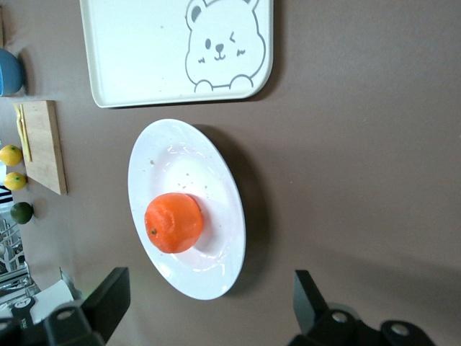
**Question:** To reach the plate near (173, 158), how far do I go left or right, up or down, forward or back?
**Answer:** I'd say 6.5 cm to the left, 5.6 cm up and 21.5 cm forward.

**Question:** Side of the orange near (173, 220) with respect to the end effector: left or right?
**Answer:** Left, that's it.

**Question:** distance from camera to the orange near (173, 220)?
**Answer:** Close to 32.1 cm.

